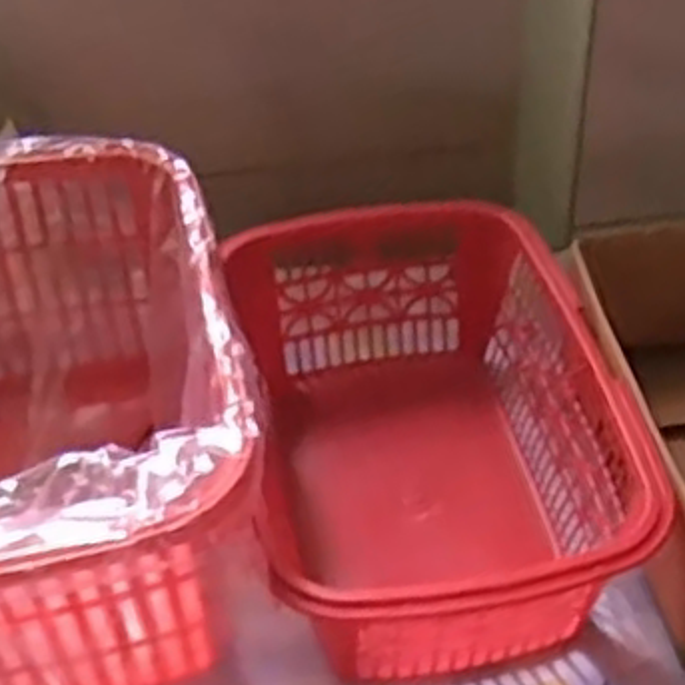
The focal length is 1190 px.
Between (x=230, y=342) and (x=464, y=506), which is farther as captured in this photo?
(x=464, y=506)

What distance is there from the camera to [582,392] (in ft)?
1.538

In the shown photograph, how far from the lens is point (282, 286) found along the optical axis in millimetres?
547

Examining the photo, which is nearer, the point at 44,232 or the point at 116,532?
the point at 116,532

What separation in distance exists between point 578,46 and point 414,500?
23.9 centimetres

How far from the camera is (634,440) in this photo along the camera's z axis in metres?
0.428

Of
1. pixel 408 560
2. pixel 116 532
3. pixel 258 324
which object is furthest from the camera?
pixel 258 324

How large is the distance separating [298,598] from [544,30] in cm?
35.1

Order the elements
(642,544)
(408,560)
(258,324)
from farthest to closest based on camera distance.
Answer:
(258,324)
(408,560)
(642,544)

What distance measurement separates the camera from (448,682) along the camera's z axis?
0.438 metres

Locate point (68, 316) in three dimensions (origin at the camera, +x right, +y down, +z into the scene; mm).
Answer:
(-125, -11, 559)

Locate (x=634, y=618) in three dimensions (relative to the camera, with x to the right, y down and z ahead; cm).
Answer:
(11.3, 10.7, 45.2)

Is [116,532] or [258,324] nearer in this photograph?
[116,532]

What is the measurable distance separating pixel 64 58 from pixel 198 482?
1.089ft

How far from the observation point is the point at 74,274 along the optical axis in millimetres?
548

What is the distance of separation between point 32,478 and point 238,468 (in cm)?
7.0

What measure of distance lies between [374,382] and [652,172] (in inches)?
7.08

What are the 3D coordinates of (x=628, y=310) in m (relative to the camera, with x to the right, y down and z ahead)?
(0.138, -0.016, 0.571)

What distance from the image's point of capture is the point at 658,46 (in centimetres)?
56.0

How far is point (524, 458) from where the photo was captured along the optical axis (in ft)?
1.704

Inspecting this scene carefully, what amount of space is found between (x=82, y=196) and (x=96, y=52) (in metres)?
0.127

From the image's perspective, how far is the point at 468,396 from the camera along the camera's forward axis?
0.549 meters

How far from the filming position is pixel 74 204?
529 mm
